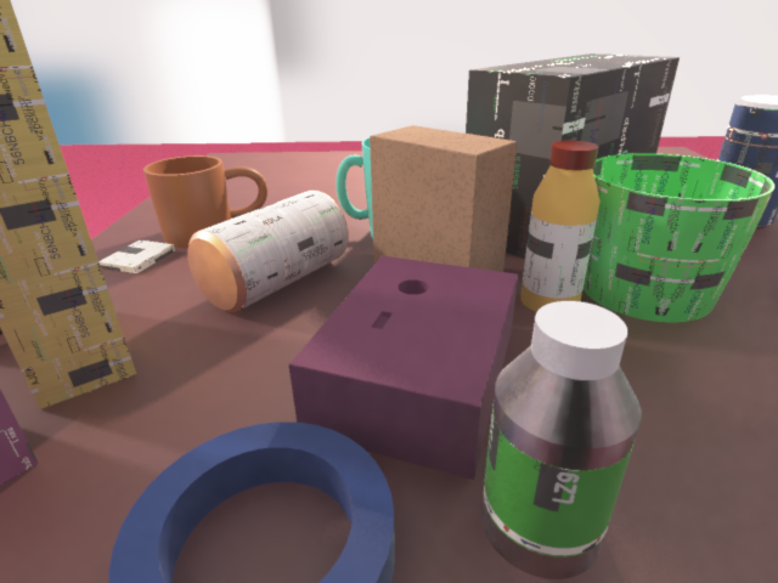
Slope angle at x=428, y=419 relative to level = 90°
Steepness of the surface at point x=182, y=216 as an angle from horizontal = 88°
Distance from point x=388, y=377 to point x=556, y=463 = 9.2 cm
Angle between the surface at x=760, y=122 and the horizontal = 90°
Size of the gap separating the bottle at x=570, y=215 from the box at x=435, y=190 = 1.5 cm
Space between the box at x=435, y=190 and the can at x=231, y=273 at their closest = 3.4 cm
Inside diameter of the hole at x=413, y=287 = 2.0 cm
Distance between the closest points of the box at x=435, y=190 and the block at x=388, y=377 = 0.7 cm
